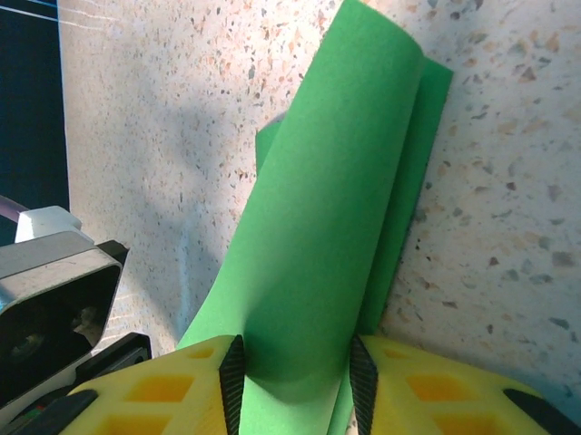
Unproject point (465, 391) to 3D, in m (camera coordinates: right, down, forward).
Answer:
(0.031, 0.031, 0.064)

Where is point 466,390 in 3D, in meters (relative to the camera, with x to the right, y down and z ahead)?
(0.032, 0.031, 0.064)

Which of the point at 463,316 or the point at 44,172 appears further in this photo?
the point at 44,172

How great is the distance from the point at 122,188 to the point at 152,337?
120 millimetres

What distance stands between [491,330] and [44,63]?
650mm

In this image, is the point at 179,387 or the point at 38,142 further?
the point at 38,142

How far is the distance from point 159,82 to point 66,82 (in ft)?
1.098

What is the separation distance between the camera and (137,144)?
244mm

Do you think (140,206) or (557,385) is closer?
(557,385)

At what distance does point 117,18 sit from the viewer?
0.258 m

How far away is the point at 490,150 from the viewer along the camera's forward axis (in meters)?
0.071

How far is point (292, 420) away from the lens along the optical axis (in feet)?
0.318

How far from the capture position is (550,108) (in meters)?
0.063

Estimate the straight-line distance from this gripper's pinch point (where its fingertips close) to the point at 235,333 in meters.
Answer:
0.018

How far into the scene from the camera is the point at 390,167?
0.260 ft

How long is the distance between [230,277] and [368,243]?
38 millimetres

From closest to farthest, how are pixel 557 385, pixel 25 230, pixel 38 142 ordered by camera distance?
pixel 557 385, pixel 25 230, pixel 38 142

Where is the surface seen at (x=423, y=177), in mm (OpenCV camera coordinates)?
(31, -10, 83)

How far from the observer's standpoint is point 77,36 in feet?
1.220

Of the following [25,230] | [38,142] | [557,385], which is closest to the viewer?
[557,385]

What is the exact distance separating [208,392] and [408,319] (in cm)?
5.1

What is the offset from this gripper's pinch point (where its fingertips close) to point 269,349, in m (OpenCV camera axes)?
(-0.007, -0.002, -0.002)

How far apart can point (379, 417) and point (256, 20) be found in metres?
0.129

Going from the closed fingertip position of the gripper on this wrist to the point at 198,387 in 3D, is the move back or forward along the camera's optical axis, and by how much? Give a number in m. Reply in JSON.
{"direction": "back", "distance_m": 0.028}

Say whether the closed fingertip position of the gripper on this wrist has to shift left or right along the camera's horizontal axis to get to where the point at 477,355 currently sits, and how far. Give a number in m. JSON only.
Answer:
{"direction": "right", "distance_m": 0.039}

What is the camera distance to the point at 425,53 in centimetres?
8.0

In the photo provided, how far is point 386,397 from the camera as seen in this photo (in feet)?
0.203
